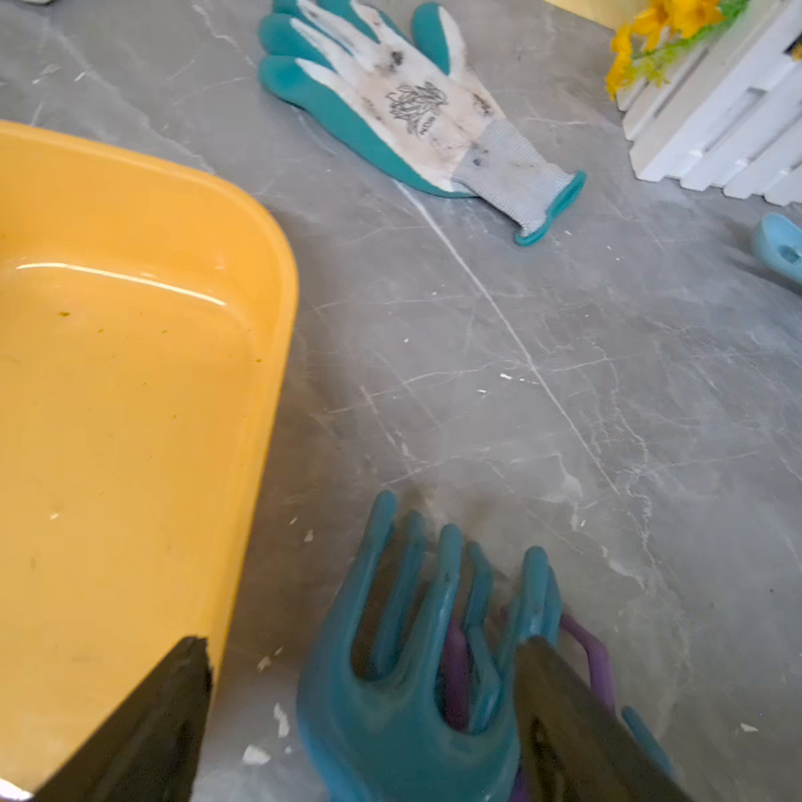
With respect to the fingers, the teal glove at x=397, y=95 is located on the right.
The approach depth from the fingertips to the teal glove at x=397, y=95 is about 27.3 centimetres.
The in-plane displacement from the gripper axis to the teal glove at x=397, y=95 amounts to 2.6 centimetres right and 12.2 centimetres up.
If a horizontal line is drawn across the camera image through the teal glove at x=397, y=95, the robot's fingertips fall below it.
